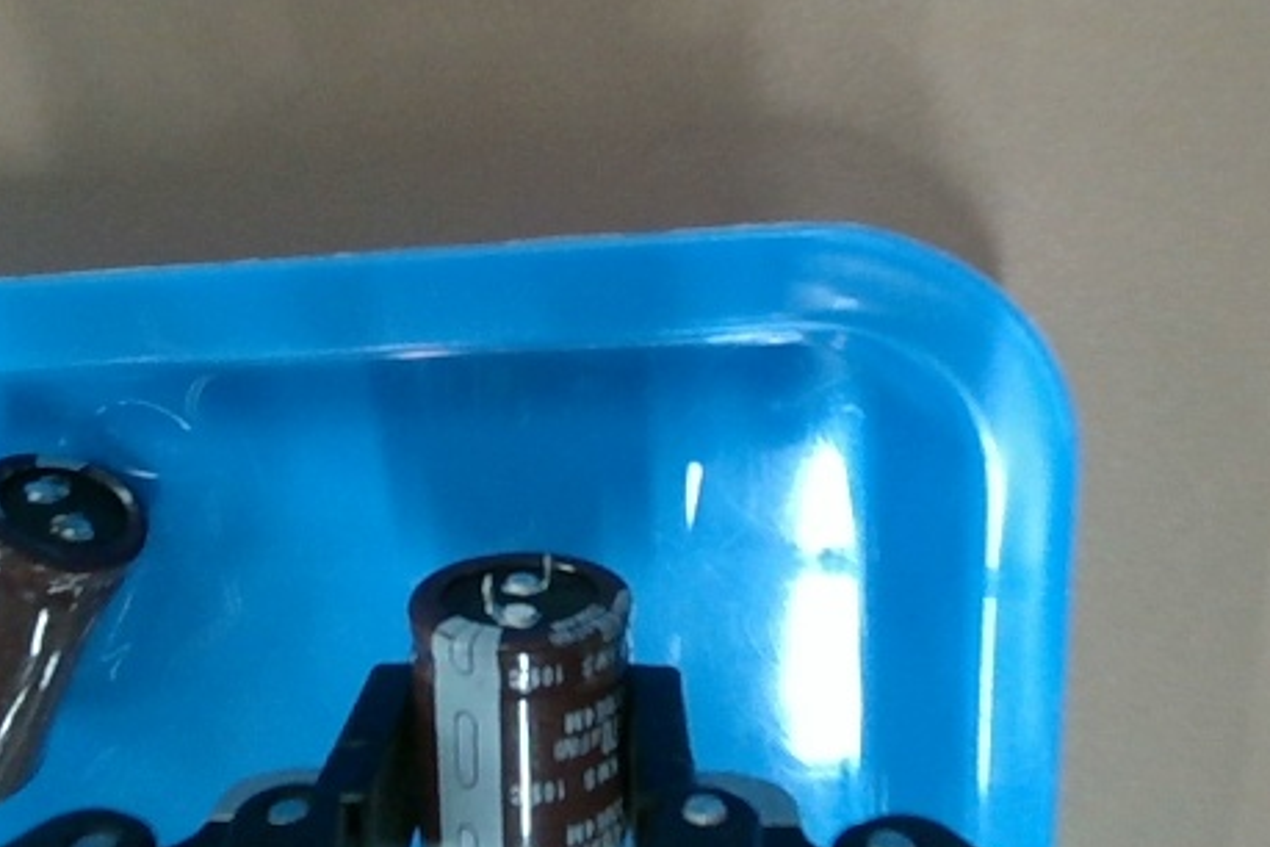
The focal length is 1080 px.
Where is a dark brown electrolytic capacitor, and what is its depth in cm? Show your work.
Pixel: (521, 748)
Opposite edges: (415, 756), (625, 754)
Size in pixels = sqrt((625 - 415)**2 + (756 - 754)**2) = 210 px
True size ~ 2.7 cm
Distance from the camera = focal length * true size / size in pixels = 1080 * 2.7 / 210 = 13.9 cm
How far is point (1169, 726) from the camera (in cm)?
19.1
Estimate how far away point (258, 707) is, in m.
0.209
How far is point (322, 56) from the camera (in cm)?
16.8
